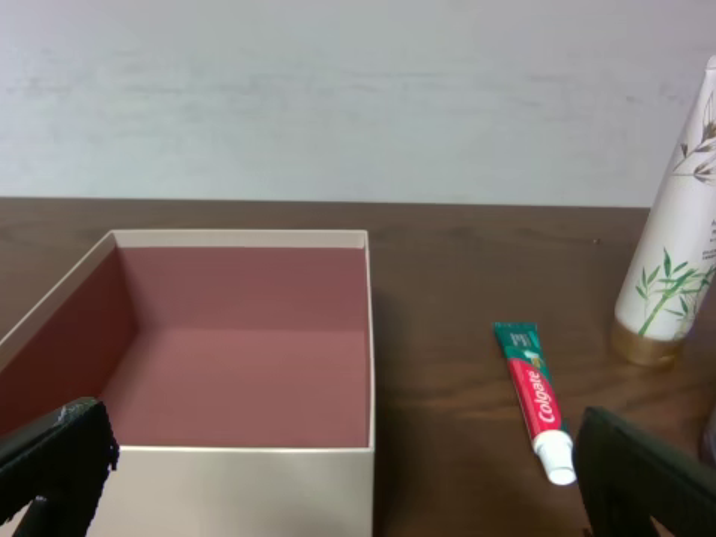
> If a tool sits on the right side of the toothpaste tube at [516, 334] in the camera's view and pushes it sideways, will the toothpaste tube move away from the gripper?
No.
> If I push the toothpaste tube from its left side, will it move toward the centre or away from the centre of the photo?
Away from the centre.
